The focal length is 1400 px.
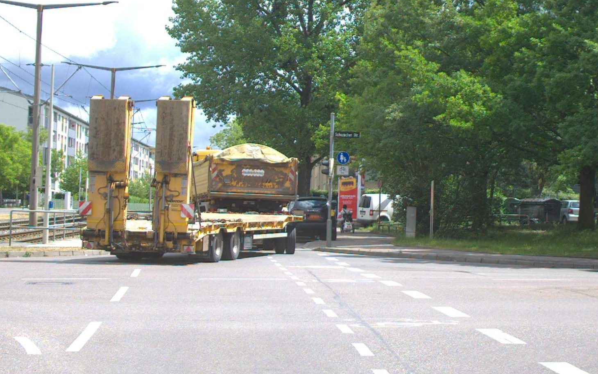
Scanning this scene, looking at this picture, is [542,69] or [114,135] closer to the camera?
[114,135]

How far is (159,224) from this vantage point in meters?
29.2

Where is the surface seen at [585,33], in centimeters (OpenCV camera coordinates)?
(836, -444, 4086)

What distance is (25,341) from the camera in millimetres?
13296

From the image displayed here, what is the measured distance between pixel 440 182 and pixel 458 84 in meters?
6.10

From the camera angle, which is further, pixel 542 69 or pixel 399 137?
pixel 399 137

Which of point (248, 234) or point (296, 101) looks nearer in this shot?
point (248, 234)

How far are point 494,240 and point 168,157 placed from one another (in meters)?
16.8

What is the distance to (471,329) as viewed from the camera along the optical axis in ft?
49.6

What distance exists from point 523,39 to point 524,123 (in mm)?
3641

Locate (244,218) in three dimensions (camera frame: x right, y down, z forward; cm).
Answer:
(-143, 82, 3657)

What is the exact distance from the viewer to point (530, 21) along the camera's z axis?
4338cm

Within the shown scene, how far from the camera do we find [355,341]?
13.9 m

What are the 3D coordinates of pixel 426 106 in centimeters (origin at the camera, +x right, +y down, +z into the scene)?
(406, -255, 4472)

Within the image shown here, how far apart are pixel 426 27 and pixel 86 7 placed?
18.0 metres

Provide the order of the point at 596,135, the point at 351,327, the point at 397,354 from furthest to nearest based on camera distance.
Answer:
the point at 596,135 > the point at 351,327 > the point at 397,354

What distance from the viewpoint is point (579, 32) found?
40.6m

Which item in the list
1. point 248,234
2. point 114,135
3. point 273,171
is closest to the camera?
point 114,135

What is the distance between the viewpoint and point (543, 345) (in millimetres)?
13624

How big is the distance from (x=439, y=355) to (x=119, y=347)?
2.94 m

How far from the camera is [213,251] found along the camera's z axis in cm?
3052

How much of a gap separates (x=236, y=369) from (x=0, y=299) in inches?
307

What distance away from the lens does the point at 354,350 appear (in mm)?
13015
